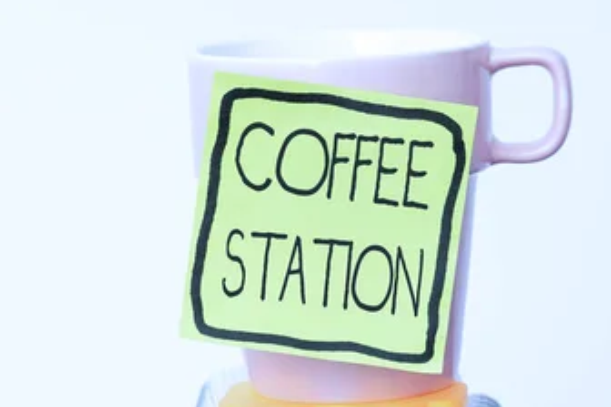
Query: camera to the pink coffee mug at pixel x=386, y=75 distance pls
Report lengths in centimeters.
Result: 73.4 centimetres
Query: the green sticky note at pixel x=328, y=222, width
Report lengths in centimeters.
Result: 7.5 centimetres
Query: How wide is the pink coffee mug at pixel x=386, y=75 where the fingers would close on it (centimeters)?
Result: 10.2 centimetres
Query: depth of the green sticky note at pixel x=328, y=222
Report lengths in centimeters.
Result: 74.1 centimetres
